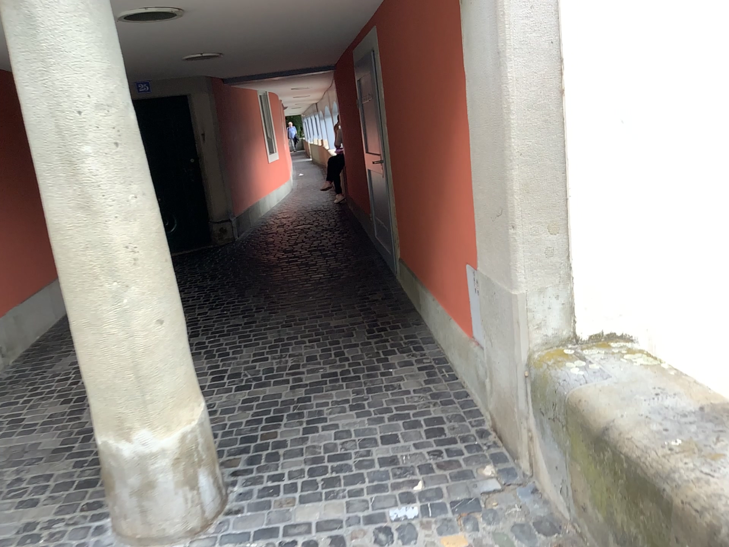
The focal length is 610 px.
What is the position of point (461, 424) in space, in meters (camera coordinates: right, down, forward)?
(0.49, 0.71, 2.87)

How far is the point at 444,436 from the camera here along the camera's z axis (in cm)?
279

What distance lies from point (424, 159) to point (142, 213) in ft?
6.45

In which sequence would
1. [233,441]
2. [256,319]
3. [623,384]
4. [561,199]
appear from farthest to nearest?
1. [256,319]
2. [233,441]
3. [561,199]
4. [623,384]

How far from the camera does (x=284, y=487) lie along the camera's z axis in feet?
8.40

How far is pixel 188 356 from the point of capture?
235 centimetres

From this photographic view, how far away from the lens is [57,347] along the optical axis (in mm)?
4633

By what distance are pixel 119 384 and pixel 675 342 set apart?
2.14m

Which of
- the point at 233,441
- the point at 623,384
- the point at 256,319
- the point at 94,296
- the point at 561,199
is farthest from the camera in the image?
the point at 256,319

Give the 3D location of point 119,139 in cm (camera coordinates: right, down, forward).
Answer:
(-81, -45, 206)

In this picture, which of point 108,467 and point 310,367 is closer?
point 108,467

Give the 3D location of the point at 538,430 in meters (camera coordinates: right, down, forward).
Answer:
(0.67, 0.58, 2.27)

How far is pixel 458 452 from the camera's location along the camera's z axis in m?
2.65

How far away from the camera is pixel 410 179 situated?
422 cm

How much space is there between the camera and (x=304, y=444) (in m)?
2.87

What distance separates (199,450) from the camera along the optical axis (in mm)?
2412

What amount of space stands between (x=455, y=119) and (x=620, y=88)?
0.82 m

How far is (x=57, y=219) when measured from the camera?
2.16m

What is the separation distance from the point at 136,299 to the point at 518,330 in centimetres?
143

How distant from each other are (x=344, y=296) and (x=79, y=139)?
3.12 metres

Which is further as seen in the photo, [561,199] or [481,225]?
[481,225]

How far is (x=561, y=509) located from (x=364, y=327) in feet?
7.28
